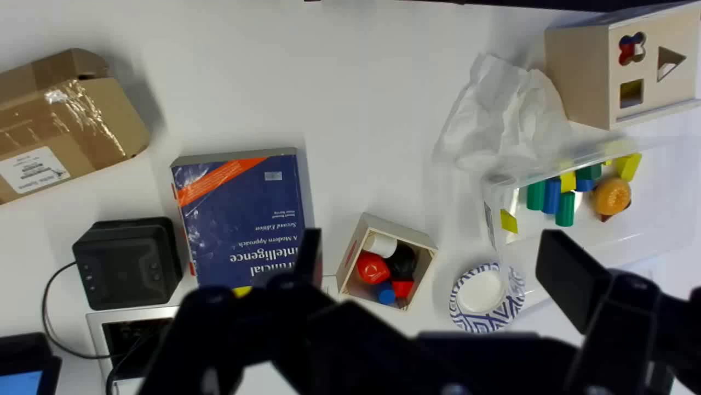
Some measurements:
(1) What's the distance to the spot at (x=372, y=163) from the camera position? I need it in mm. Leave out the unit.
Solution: 685
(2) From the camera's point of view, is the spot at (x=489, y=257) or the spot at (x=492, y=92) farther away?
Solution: spot at (x=489, y=257)
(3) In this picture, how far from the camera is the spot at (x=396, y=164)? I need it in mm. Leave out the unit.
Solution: 691
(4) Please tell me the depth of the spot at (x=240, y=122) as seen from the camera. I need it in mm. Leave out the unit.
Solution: 633
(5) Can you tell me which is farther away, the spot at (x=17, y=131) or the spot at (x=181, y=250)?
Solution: spot at (x=181, y=250)
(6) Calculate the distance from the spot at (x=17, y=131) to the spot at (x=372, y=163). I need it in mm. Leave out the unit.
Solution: 502
